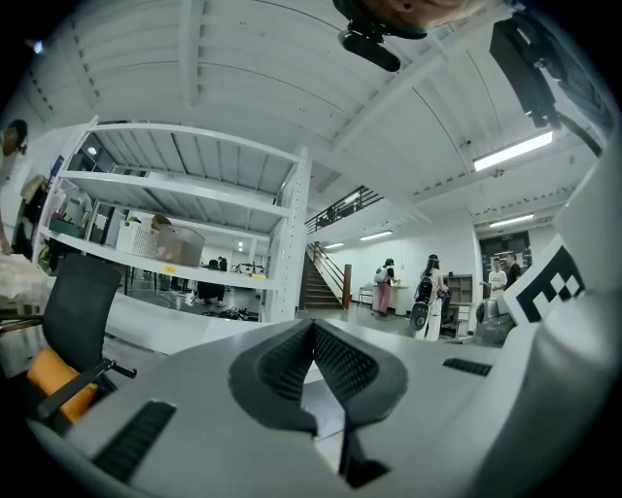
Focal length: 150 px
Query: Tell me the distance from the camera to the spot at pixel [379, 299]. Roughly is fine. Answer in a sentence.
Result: In camera coordinates, the spot at pixel [379, 299] has a depth of 3470 mm.
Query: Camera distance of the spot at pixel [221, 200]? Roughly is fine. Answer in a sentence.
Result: The camera is separated from the spot at pixel [221, 200] by 685 mm.
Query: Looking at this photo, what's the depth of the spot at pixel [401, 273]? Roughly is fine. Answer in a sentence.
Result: The z-distance from the camera to the spot at pixel [401, 273] is 3673 mm.
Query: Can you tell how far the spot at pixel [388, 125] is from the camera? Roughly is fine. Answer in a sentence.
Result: The distance from the camera to the spot at pixel [388, 125] is 1345 mm.
